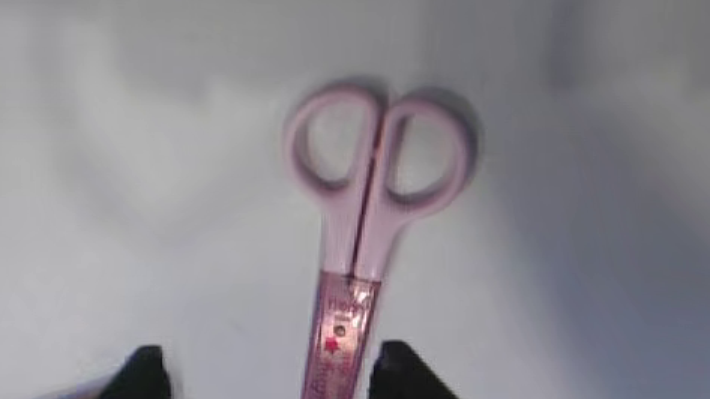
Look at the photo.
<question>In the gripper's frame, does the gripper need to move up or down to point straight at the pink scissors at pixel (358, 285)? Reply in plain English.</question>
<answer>Shift down.</answer>
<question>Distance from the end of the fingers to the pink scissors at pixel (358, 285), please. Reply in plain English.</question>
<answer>Around 4.1 inches, I'd say.</answer>
